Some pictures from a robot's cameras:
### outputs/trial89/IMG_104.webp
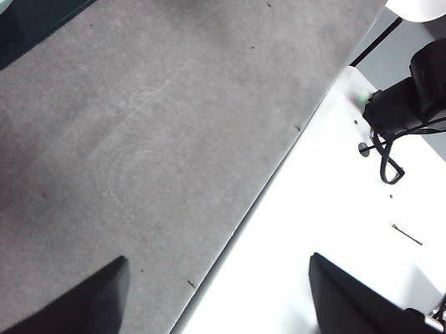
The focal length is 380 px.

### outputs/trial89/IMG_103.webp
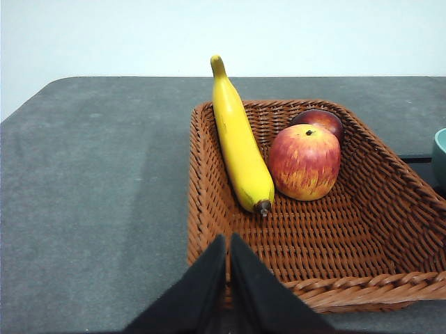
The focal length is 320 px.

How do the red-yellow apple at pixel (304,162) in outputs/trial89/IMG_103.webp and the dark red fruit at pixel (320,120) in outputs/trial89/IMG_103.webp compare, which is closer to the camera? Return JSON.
{"result": "red-yellow apple"}
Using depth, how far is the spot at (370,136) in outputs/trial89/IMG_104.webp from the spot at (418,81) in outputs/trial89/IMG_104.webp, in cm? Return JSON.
{"result_cm": 10.6}
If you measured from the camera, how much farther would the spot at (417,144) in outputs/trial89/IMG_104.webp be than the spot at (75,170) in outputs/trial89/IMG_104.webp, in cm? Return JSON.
{"result_cm": 23.9}
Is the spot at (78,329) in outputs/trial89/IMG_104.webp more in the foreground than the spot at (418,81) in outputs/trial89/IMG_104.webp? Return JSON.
{"result": true}
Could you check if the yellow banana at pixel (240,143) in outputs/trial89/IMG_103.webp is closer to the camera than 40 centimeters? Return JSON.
{"result": true}
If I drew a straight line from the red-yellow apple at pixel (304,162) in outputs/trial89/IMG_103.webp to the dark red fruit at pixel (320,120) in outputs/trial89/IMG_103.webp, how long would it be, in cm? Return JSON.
{"result_cm": 8.5}
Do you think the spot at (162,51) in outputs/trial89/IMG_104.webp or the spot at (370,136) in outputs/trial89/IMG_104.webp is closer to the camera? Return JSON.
{"result": "spot at (162,51) in outputs/trial89/IMG_104.webp"}
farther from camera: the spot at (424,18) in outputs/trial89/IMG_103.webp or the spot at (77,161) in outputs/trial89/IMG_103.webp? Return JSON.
{"result": "spot at (424,18) in outputs/trial89/IMG_103.webp"}
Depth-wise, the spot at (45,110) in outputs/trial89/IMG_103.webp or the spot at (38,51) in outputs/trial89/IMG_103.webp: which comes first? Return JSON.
{"result": "spot at (45,110) in outputs/trial89/IMG_103.webp"}
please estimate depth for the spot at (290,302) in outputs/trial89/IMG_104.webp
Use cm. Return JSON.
{"result_cm": 37.2}
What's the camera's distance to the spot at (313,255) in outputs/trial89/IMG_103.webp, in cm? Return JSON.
{"result_cm": 26.4}
